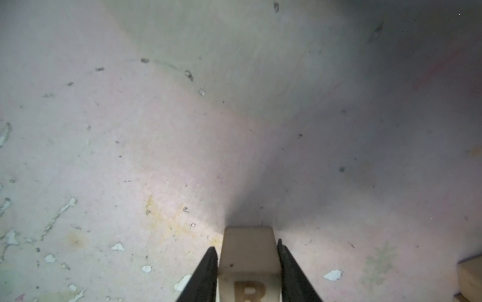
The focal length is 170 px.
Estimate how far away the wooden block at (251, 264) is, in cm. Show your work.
Actual span ≈ 2.8 cm
Opposite edges: (219, 264), (280, 264)
Span in pixels = 280 − 219 = 61 px
Distance from the camera = focal length × actual span / span in pixels = 170 × 2.8 / 61 = 7.8 cm
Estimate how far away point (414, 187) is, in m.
0.098
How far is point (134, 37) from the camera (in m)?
0.077
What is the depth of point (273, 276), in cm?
7.4
